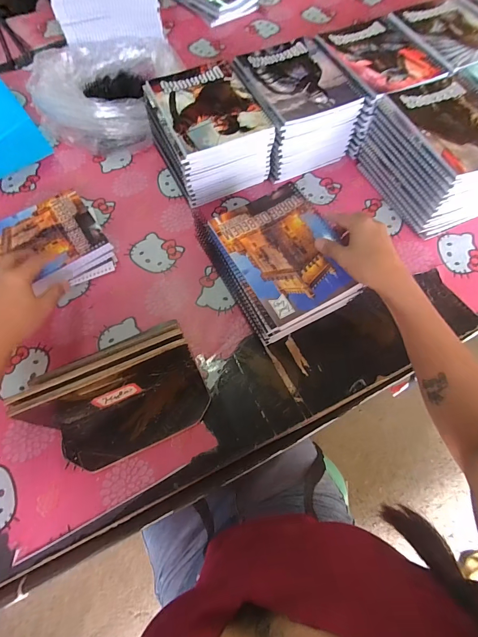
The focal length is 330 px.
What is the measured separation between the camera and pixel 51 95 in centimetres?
62.9

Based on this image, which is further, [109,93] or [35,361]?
[109,93]

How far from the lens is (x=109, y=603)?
43.31 inches

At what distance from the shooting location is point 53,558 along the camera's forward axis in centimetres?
39.5

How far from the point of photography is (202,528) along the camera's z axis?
527mm

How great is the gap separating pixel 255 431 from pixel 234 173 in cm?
43.1

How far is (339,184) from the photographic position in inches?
24.63

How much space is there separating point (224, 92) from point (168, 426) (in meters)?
0.54

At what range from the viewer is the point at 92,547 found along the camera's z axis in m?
0.43

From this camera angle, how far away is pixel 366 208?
60.0 cm

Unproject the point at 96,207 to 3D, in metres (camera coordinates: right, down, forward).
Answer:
(-0.263, -0.206, 0.608)

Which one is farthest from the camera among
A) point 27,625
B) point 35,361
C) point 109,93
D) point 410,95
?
point 27,625

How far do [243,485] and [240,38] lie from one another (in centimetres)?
105.3

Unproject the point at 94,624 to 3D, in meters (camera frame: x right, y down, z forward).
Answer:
(-0.471, 0.996, 1.070)

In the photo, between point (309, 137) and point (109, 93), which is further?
point (109, 93)

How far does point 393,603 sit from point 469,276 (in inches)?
19.87

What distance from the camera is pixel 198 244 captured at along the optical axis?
1.860 ft

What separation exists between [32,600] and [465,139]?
1.67 metres

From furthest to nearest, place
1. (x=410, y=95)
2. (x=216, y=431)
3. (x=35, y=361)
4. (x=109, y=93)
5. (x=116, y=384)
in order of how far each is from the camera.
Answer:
(x=109, y=93)
(x=410, y=95)
(x=35, y=361)
(x=216, y=431)
(x=116, y=384)

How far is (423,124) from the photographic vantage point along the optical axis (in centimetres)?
51.8

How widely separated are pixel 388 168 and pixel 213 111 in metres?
0.32

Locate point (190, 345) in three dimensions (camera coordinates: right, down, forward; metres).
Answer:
(-0.072, 0.041, 0.492)

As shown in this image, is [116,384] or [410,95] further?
[410,95]
